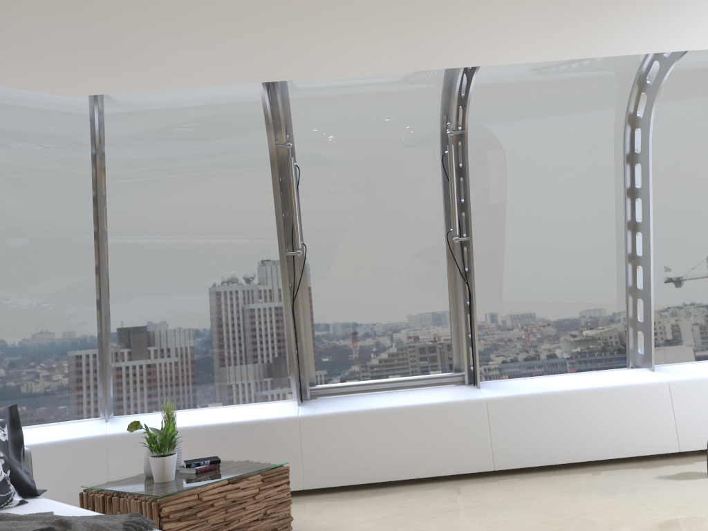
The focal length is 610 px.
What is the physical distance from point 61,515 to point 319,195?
125 inches

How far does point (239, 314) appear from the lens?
538 centimetres

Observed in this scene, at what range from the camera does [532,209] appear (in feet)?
17.7

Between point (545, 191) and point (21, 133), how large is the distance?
4304 mm

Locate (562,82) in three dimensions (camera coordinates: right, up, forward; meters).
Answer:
(1.71, 1.50, 5.03)

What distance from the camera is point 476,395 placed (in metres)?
5.11

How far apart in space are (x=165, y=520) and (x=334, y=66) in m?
2.85

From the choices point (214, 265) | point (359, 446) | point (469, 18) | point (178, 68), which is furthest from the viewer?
point (214, 265)

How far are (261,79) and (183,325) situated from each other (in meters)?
2.38

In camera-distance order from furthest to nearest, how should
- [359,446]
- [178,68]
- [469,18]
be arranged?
1. [359,446]
2. [178,68]
3. [469,18]

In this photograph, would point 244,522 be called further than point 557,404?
No

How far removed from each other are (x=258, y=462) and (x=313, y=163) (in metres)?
2.48

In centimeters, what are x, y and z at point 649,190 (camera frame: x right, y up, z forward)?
(246, 63, 511)

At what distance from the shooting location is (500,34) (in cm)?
370

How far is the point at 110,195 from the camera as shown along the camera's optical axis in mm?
5189

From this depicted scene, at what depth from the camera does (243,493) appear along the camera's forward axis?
144 inches

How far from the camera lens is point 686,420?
506cm

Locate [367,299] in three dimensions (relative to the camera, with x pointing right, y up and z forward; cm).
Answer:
(12, -30, 542)

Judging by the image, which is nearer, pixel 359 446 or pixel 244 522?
pixel 244 522

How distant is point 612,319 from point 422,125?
246 cm

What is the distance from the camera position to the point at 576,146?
17.5 feet

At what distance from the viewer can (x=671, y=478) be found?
440 centimetres

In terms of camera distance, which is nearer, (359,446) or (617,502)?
(617,502)
